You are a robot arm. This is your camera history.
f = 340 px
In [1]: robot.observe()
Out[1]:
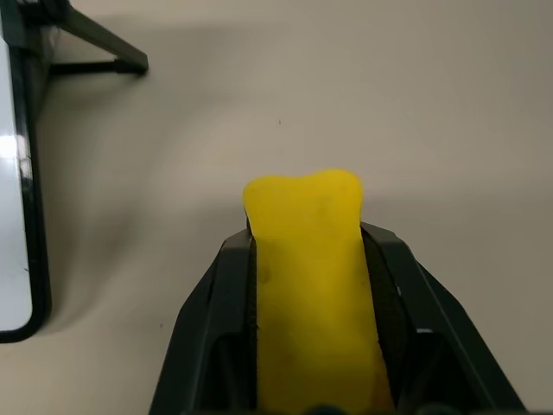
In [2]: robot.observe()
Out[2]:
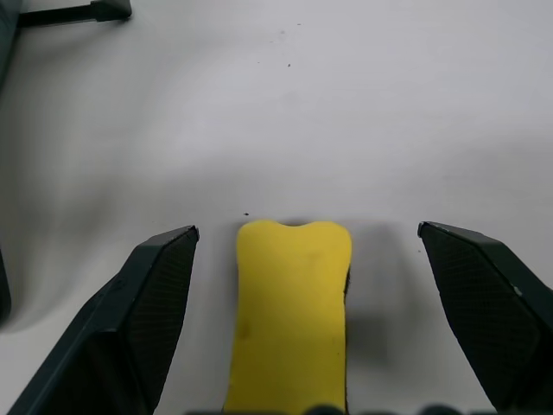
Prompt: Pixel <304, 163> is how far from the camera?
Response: 12.7 cm.

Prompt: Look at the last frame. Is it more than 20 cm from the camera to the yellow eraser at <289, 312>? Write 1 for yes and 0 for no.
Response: 0

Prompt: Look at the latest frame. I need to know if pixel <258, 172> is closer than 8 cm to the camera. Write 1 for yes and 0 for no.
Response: 0

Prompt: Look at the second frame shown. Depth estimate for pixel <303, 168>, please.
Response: 12.7 cm.

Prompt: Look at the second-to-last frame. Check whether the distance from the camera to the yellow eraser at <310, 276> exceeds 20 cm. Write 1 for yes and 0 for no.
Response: 0

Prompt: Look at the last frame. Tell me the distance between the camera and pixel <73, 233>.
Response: 11.9 cm.

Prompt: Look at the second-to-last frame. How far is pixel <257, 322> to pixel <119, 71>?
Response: 13.7 cm.

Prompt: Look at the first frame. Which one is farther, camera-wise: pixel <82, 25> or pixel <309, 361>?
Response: Pixel <82, 25>.

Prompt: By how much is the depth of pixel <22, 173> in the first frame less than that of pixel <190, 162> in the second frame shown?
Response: 2.6 cm.

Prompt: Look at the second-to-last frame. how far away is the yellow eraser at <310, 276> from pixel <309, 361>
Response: 2.0 cm.

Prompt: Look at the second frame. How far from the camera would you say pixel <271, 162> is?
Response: 12.8 cm.

